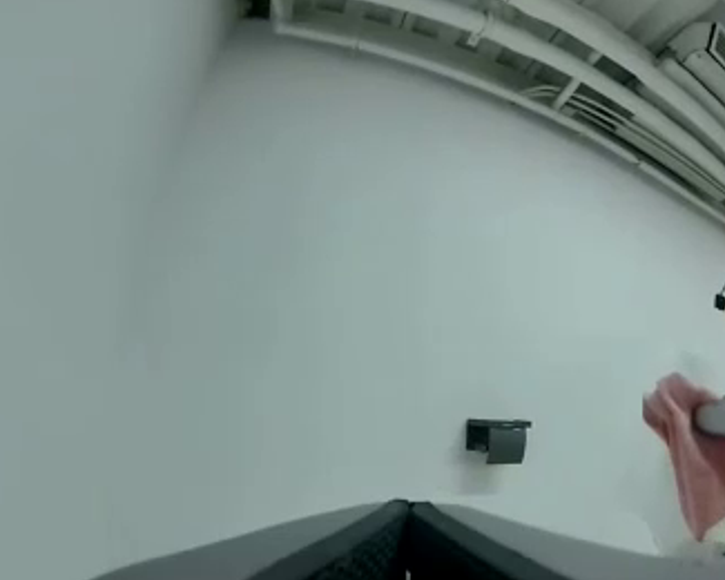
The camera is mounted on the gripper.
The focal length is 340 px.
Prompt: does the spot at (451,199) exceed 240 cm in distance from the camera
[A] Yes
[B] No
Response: B

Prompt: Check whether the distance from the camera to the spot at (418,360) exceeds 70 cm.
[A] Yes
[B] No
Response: A

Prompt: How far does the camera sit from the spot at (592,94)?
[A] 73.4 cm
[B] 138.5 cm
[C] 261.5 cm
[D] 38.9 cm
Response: B

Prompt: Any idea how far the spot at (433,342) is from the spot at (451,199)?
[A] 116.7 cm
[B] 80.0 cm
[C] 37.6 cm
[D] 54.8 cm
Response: D

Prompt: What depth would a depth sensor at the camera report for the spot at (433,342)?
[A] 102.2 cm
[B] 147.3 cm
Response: A

